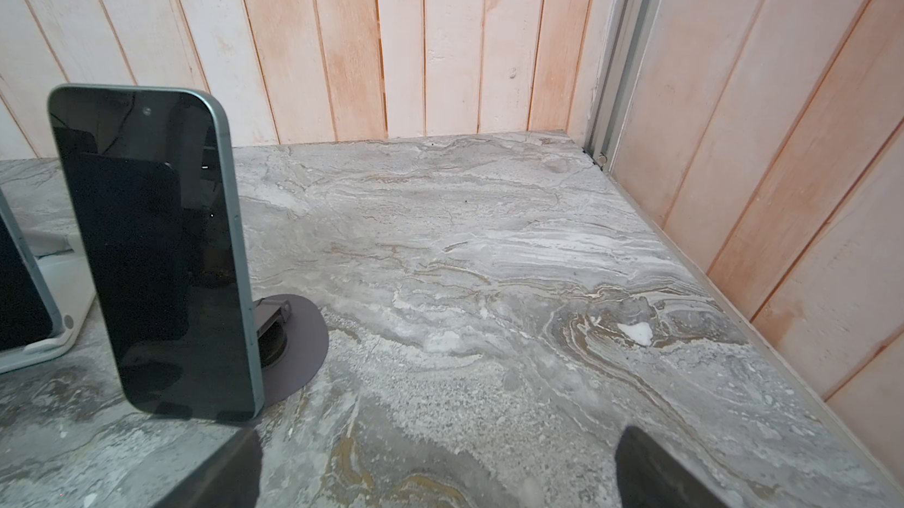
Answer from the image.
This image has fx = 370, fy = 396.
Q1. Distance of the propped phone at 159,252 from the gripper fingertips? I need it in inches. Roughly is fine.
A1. 6 in

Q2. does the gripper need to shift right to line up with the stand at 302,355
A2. no

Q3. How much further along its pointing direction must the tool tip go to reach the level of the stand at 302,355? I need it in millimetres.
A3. 118 mm

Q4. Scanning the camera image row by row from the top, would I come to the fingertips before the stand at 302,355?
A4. no

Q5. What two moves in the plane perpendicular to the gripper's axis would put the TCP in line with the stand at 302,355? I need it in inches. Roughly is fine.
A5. 3 in left, 3 in down

